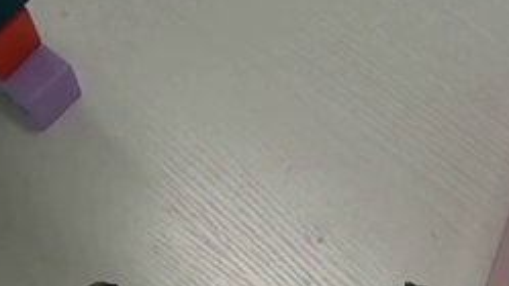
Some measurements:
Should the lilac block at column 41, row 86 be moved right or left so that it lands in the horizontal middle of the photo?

right

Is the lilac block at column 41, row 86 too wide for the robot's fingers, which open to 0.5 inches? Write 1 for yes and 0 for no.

1

